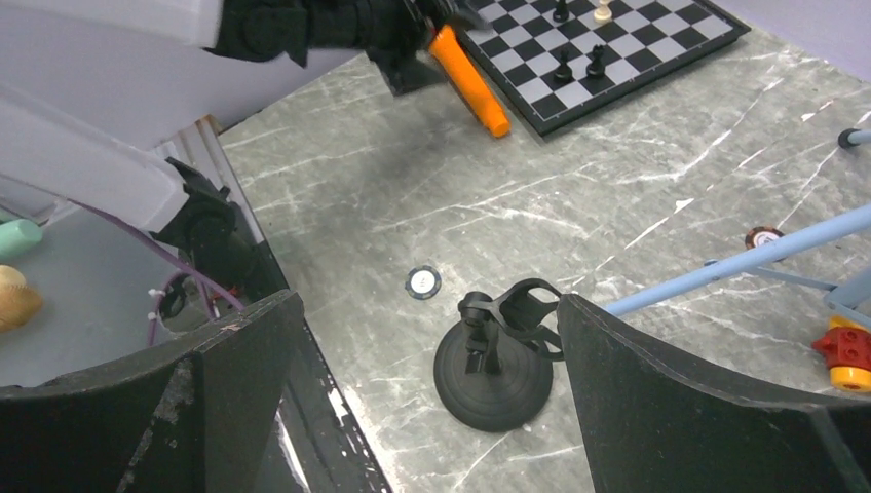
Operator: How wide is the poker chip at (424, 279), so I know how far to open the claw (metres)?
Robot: 0.04 m.
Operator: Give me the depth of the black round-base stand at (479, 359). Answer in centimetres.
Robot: 30 cm.
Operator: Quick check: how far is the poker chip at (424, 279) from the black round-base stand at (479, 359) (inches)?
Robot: 8 in.
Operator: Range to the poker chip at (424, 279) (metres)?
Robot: 0.50 m.
